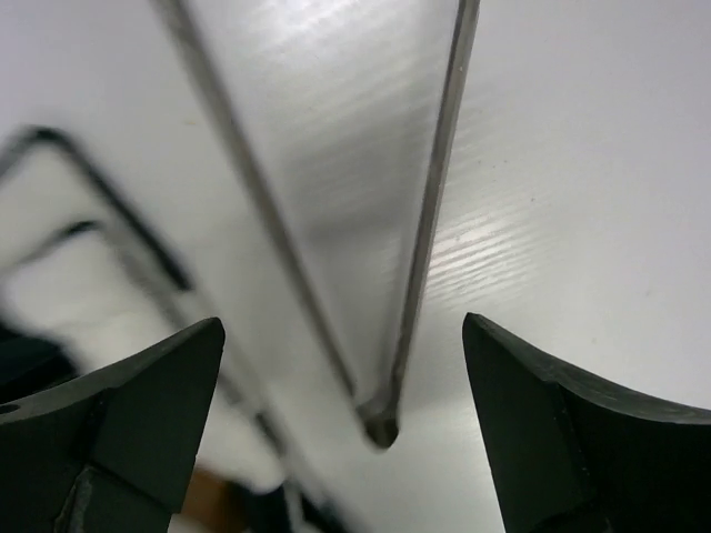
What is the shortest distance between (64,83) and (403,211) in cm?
14.2

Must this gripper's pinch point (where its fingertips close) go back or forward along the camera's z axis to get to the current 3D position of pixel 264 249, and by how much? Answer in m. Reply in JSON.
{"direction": "forward", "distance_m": 0.044}

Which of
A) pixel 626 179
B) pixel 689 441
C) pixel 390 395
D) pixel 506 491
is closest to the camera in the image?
pixel 689 441

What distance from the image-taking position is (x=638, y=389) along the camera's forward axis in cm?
22.8

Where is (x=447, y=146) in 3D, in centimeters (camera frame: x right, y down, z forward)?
(3.6, -5.0, 17.8)

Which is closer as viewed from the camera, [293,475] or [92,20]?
[92,20]

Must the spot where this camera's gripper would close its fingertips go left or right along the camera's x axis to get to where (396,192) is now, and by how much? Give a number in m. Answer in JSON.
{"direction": "right", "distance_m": 0.021}

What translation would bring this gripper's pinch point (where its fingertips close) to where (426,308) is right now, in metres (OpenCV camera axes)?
(0.037, -0.001, 0.057)

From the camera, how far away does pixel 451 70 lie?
0.549 feet

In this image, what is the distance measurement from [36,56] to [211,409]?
16.4 centimetres

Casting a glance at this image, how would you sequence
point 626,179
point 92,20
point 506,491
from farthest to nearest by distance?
point 626,179 > point 92,20 > point 506,491

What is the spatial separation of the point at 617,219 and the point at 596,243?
1.4cm

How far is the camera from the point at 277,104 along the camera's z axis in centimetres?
17.1

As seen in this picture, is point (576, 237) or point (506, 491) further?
point (576, 237)

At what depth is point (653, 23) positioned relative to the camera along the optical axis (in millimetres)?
164

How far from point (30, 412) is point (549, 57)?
0.191 meters

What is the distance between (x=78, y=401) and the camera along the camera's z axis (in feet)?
0.256

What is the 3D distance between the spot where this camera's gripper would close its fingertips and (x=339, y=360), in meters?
0.071

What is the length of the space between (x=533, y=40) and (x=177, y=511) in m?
0.195

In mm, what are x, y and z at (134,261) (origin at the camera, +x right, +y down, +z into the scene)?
(-93, -3, 183)

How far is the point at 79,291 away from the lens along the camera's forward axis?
18.6 cm

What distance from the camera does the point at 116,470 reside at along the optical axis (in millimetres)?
84

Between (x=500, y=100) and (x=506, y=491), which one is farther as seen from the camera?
(x=500, y=100)

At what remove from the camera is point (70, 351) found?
0.649 ft

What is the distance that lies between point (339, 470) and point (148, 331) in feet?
0.419

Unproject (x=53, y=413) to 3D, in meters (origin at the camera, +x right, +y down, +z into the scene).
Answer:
(-0.050, 0.024, 0.071)

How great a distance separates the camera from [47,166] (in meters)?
0.173
